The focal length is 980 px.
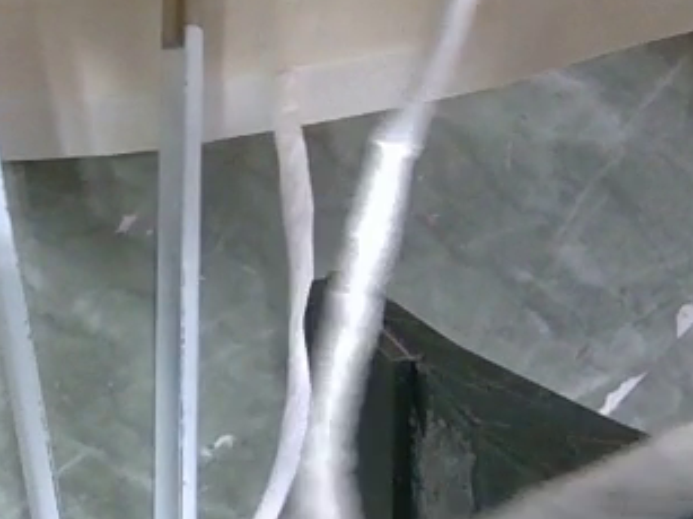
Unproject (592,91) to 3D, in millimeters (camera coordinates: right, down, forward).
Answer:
(49, -35, 213)

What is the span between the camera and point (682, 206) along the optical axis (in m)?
0.216

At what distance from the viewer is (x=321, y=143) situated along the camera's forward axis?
0.664 feet

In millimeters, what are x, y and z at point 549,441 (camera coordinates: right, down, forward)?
(15, 14, 85)

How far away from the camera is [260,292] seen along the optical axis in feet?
0.652

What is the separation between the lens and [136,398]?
19.3cm

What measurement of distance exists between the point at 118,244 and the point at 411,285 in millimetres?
59

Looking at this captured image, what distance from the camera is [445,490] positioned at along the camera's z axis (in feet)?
0.272

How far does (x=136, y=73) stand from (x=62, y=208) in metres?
0.031

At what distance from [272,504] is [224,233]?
0.054 meters

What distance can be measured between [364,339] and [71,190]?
97 millimetres

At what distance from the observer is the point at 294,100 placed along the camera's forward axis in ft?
0.632

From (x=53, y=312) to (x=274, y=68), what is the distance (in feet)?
0.215

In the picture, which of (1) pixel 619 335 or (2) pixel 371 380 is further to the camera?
(1) pixel 619 335

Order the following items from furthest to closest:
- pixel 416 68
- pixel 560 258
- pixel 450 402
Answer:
1. pixel 560 258
2. pixel 416 68
3. pixel 450 402

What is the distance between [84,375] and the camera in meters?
0.191

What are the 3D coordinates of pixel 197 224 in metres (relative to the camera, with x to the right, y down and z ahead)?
(-0.030, -0.007, 0.196)

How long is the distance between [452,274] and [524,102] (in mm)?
39

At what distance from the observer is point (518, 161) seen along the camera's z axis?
21.0cm

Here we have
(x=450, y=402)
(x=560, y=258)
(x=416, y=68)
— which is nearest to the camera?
(x=450, y=402)

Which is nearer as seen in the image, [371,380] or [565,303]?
[371,380]

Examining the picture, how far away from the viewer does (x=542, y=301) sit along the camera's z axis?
0.209 m

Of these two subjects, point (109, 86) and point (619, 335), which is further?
point (619, 335)
